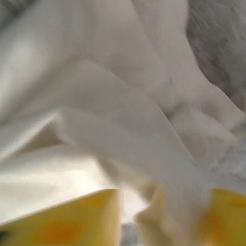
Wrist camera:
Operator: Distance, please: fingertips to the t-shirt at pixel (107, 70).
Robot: 2.8 inches away.
